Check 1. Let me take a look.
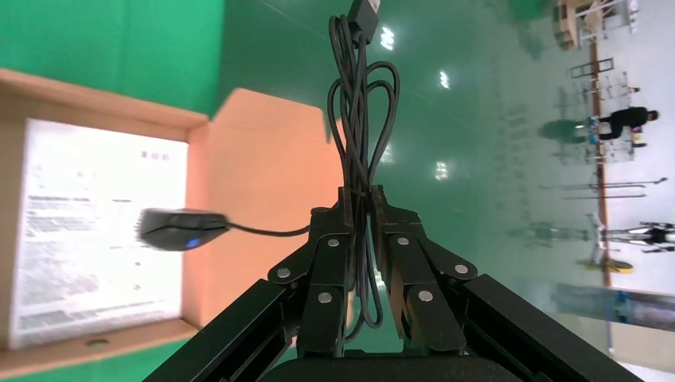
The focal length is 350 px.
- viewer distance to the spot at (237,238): 0.415 metres.
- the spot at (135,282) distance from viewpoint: 0.387 metres.
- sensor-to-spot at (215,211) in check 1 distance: 0.399 metres.
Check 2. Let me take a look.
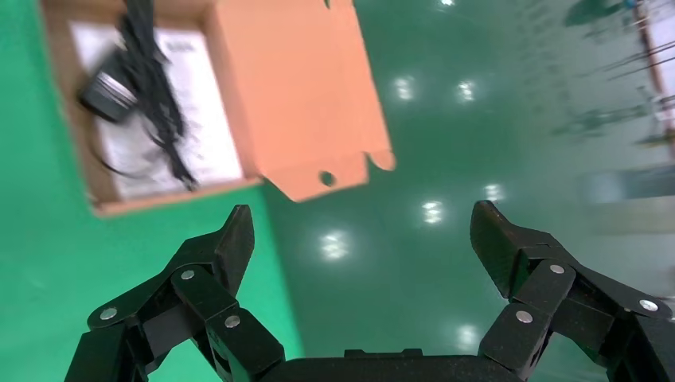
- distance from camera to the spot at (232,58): 0.432 metres.
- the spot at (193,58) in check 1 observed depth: 0.452 metres.
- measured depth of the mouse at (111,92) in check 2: 0.375 metres.
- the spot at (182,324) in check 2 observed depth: 0.100 metres.
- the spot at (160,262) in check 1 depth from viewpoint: 0.408 metres.
